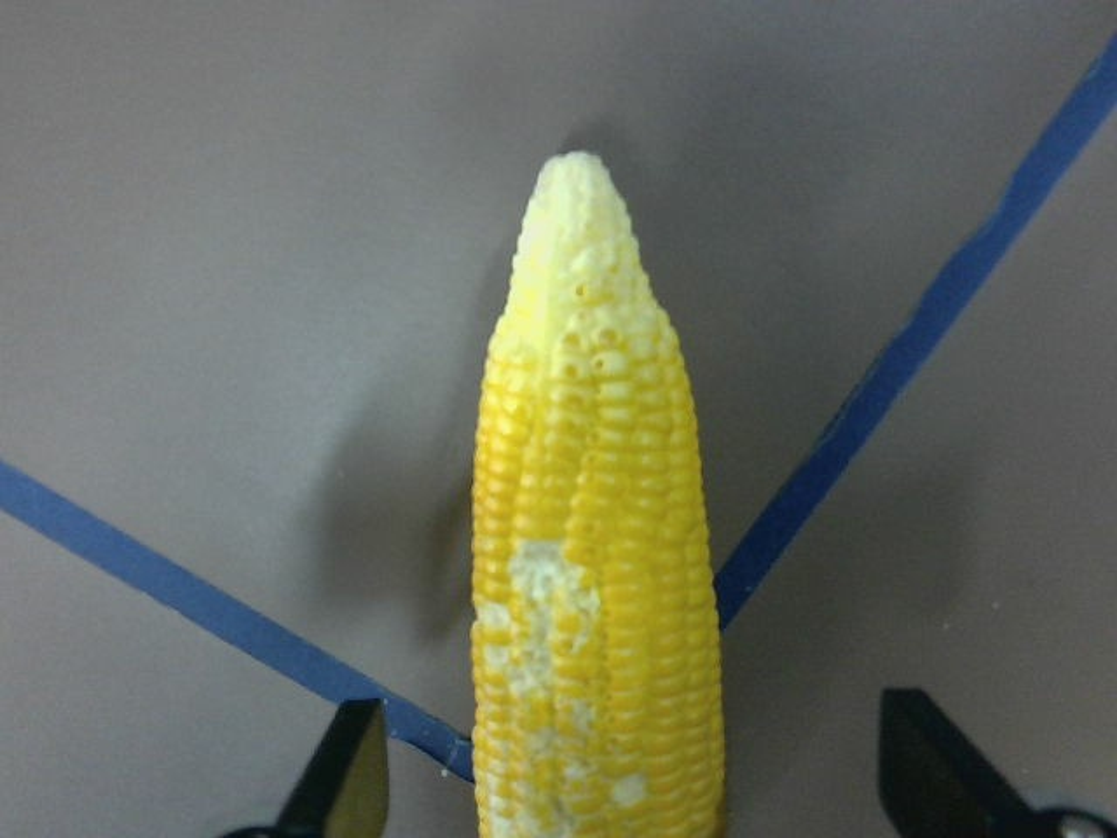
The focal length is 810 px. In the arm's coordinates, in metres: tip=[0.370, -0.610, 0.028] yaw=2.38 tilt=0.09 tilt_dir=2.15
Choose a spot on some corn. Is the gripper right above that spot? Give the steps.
Corn: pixel (599, 741)
Spot straight below the gripper: (626, 712)
Error right in the image ≈ -0.007 m
Error up in the image ≈ 0.003 m
Image right, in the arm's axes = (cos(yaw), sin(yaw)) = (cos(2.38), sin(2.38)) = (-0.724, 0.690)
Image up, in the arm's axes = (-sin(yaw), cos(yaw)) = (-0.690, -0.724)
Move = error right × image right + error up × image up = -0.007 × (-0.724, 0.690) + 0.003 × (-0.690, -0.724) = (0.003, -0.007) m
Goal = tip + move = (0.370, -0.610) + (0.003, -0.007) = (0.373, -0.617) m
Distance to move = √(0.003² + (-0.007)²) = 0.008 m
Lined up (within 0.02 m)? 0.008 < 0.02, so yes
